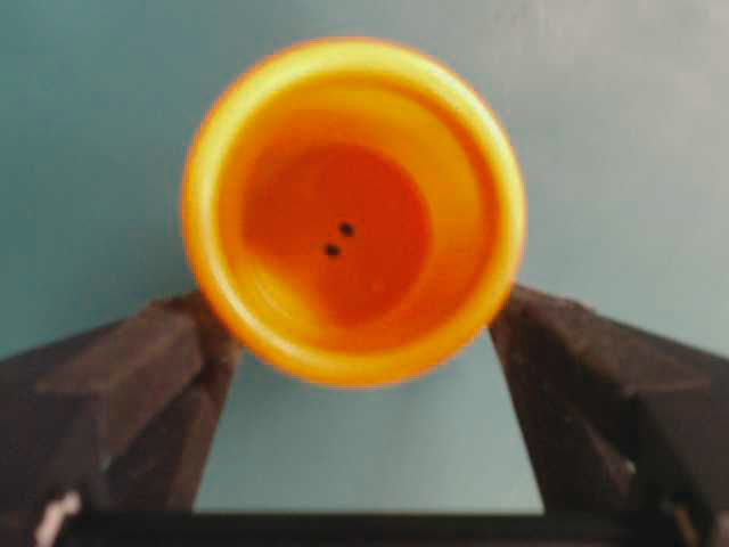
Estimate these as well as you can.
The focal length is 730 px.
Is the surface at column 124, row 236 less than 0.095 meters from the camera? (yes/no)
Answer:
No.
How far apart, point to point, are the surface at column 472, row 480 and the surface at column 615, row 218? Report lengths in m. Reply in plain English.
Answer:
A straight line from the surface at column 472, row 480 to the surface at column 615, row 218 would be 0.083 meters long.
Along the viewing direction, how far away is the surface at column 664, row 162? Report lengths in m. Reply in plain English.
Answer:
The camera's distance to the surface at column 664, row 162 comes out to 0.205 meters.
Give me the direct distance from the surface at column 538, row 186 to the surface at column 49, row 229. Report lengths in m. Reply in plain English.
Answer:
The direct distance between the surface at column 538, row 186 and the surface at column 49, row 229 works out to 0.132 meters.
